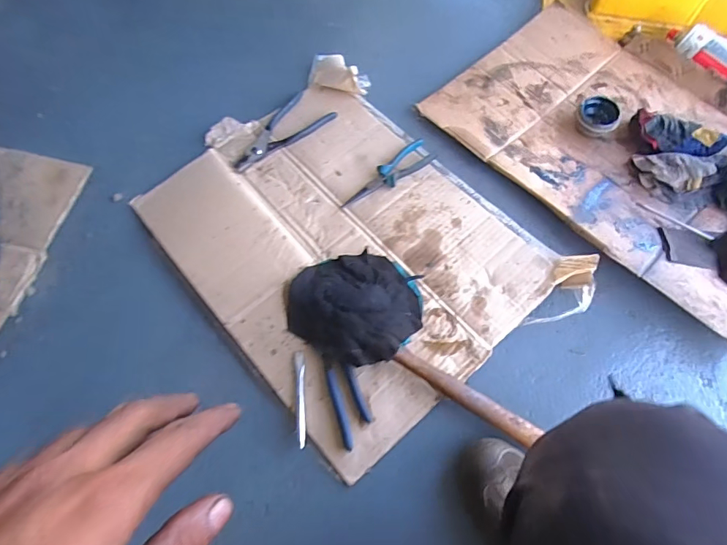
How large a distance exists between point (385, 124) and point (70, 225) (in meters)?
0.583

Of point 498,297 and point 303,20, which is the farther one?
point 303,20

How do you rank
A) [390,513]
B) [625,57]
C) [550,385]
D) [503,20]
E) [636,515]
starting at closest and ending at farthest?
[636,515] < [390,513] < [550,385] < [625,57] < [503,20]

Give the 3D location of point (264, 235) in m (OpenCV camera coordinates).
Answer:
(-0.162, -0.060, 0.703)

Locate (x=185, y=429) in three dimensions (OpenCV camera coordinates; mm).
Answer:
(-86, 76, 207)

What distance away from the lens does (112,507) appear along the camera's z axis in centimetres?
15.6

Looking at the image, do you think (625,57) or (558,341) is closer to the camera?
(558,341)

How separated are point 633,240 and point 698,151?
0.220 metres

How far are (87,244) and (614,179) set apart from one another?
35.65 inches

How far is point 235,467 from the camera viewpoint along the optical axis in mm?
567

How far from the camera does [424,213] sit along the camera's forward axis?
0.717 m

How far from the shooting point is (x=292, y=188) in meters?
0.749

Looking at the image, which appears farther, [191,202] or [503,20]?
[503,20]

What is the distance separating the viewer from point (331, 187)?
0.748 m

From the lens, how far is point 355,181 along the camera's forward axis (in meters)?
0.751

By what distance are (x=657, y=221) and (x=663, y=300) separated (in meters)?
0.146

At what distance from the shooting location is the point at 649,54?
2.724 feet

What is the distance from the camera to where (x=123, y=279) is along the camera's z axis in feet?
2.211

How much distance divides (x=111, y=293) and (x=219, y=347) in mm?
195

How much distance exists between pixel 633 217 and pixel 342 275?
1.604 feet

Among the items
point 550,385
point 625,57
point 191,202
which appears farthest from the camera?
point 625,57

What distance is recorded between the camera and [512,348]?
2.064ft

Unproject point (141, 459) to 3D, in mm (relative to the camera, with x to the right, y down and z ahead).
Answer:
(-92, 78, 178)
